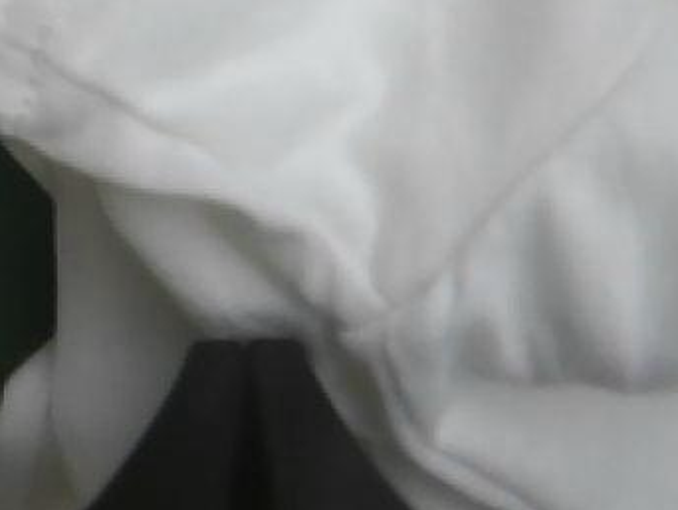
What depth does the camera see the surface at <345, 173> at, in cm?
~11.2 cm
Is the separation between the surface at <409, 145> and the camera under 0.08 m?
No
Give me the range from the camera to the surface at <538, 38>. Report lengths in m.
~0.115 m
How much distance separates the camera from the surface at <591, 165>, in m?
~0.114 m
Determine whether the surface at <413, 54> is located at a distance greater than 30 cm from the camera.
No
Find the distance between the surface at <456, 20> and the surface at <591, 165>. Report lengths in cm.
~2.3 cm
